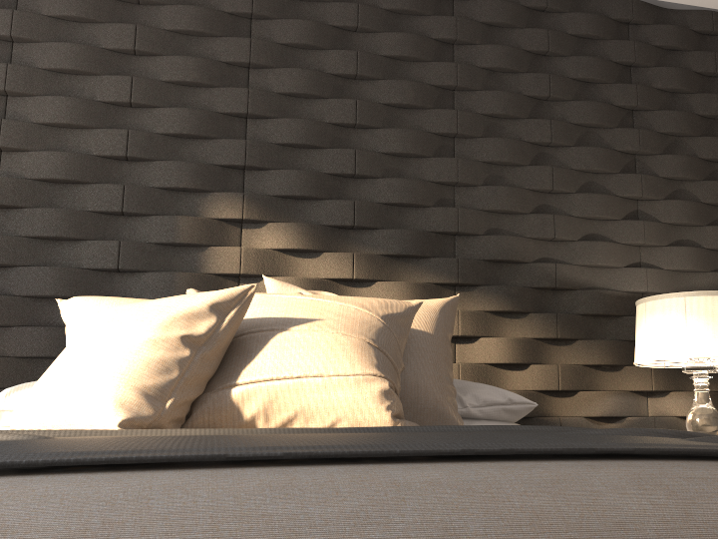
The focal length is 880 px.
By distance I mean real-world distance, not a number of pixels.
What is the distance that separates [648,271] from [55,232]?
2.21 metres

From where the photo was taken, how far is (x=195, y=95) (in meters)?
3.30

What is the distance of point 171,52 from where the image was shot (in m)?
3.30

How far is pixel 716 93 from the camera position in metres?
3.71

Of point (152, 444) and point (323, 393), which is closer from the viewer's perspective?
point (152, 444)

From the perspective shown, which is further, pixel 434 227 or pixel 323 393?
pixel 434 227

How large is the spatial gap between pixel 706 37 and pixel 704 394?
1.72 metres

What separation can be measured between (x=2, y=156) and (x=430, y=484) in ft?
8.21

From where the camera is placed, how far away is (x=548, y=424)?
327 cm

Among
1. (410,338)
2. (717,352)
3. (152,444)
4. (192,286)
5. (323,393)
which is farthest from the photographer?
(192,286)

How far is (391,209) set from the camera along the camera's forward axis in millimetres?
3345

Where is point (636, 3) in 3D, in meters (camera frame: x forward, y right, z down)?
(3.68, 1.21, -1.16)

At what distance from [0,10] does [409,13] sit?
1.46 meters

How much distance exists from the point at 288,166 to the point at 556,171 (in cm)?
106

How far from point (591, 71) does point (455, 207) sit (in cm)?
85

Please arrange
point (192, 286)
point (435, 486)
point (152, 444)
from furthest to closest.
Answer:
point (192, 286)
point (152, 444)
point (435, 486)

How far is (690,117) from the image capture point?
3.62 metres

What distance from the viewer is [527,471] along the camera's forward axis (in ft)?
3.88

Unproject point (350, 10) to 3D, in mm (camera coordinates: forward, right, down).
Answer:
(3435, -30, -1010)

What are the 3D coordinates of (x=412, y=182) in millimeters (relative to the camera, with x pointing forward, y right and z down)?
(3344, 205, -333)

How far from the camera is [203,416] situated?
81.3 inches

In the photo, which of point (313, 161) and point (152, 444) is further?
point (313, 161)

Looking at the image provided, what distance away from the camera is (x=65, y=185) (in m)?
3.17
